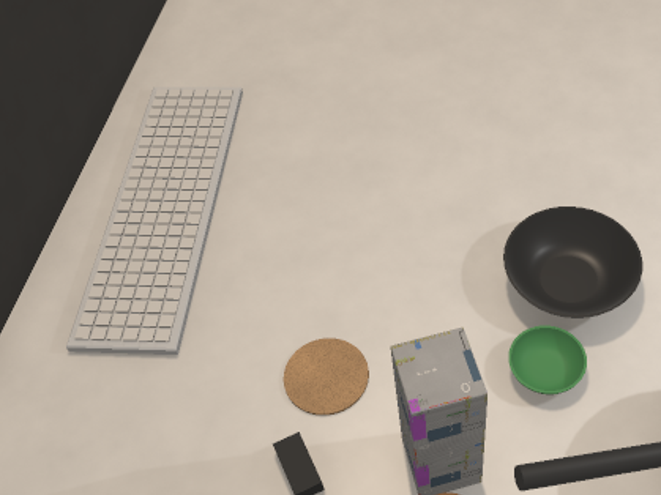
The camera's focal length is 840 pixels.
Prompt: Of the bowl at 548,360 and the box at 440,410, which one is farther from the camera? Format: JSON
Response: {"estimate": "bowl"}

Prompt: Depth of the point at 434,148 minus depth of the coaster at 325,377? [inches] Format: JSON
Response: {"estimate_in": 7.6}

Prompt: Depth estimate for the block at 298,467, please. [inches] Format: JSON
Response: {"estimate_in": 33.7}

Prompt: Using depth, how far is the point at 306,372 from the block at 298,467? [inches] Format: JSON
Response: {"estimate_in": 4.7}

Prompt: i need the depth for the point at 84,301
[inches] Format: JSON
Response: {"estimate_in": 40.4}

